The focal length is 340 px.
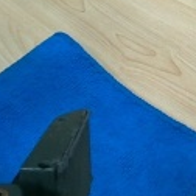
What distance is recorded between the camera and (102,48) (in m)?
0.26

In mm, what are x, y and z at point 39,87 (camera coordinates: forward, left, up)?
(236, 39, 7)

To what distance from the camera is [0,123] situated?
22.3cm

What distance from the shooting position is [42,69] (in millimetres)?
243

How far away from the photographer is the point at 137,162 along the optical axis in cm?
20.0

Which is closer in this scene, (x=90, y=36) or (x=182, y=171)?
(x=182, y=171)

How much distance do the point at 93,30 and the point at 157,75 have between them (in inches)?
2.62

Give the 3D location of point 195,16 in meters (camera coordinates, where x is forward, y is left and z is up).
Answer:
(0.273, -0.080, 0.067)

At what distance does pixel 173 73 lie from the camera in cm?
24.1

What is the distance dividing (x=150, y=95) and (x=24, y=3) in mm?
139

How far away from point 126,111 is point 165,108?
27 mm

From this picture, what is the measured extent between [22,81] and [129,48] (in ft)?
0.27

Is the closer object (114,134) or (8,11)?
(114,134)

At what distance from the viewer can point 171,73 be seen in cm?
24.1

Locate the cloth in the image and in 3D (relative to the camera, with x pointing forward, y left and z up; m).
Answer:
(5, 160), at (0.208, 0.054, -0.038)

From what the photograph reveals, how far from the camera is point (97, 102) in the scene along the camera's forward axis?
0.746 feet

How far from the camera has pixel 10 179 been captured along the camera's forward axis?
20.1 centimetres
